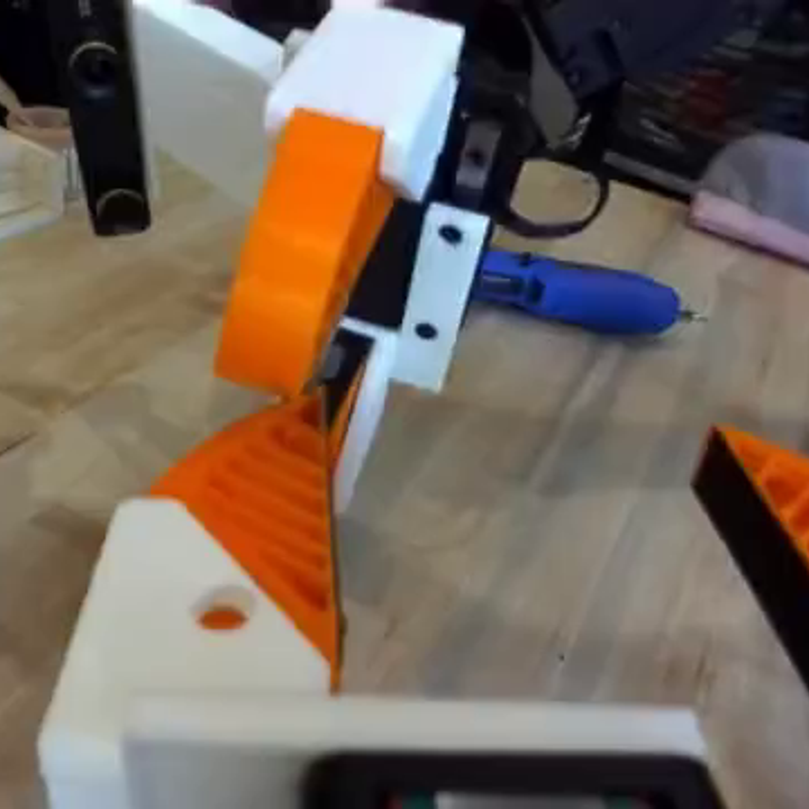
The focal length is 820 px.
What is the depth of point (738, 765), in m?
0.336
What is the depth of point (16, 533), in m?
0.380
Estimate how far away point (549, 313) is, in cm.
61.8
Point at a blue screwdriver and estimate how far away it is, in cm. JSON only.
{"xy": [612, 302], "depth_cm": 60.6}
